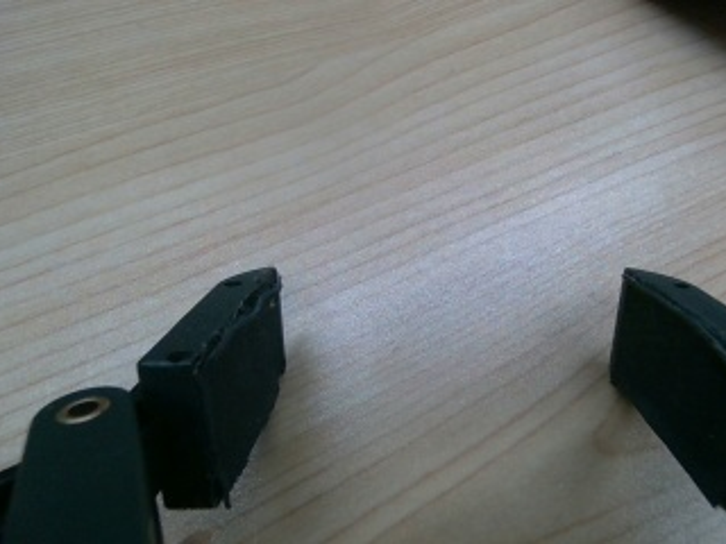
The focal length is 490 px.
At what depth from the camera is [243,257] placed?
124 mm

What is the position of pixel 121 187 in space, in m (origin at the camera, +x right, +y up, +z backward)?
(-0.064, 0.023, -0.136)

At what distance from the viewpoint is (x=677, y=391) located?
0.234 feet

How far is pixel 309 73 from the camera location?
154 millimetres

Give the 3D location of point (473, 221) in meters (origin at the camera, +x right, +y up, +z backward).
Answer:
(0.028, 0.013, -0.125)

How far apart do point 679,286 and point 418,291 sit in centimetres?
5.5

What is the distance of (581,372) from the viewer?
0.105 metres

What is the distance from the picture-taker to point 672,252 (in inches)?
4.62

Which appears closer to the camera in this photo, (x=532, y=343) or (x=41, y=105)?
(x=532, y=343)

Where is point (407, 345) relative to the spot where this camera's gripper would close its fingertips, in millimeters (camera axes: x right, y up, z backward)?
(-8, -9, 2)

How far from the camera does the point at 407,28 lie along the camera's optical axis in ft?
0.535

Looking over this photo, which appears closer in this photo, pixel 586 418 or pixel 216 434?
pixel 216 434

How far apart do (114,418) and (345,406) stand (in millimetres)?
50

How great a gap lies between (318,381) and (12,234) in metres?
0.089

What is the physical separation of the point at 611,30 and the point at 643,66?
1.9cm

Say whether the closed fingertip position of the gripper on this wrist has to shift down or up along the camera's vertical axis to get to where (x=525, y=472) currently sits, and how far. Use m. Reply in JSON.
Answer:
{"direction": "down", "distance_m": 0.033}

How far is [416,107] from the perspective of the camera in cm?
14.5

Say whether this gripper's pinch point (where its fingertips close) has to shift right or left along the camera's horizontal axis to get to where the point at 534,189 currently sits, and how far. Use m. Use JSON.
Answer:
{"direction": "right", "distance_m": 0.028}

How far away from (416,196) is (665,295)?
0.069 metres

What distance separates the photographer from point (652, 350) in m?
0.077

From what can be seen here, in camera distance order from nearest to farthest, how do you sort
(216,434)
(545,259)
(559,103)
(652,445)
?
(216,434) < (652,445) < (545,259) < (559,103)

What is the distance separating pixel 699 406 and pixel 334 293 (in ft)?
0.249

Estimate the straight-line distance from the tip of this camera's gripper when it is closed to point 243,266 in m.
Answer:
0.049

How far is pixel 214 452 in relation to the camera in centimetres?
7.0

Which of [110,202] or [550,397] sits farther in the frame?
[110,202]

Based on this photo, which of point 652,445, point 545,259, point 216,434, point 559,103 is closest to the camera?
point 216,434

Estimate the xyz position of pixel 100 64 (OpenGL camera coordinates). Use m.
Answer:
(-0.082, 0.065, -0.160)
